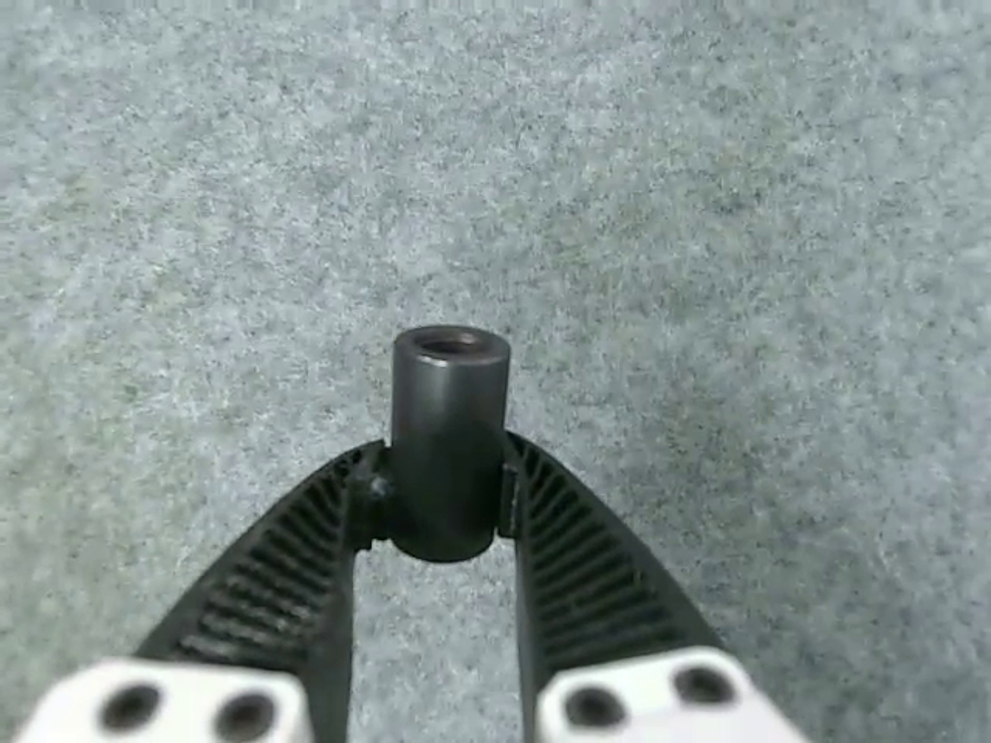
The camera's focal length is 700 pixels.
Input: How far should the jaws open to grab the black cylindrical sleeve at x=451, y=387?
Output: 1.9 cm
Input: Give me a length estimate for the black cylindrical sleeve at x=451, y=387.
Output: 4.1 cm
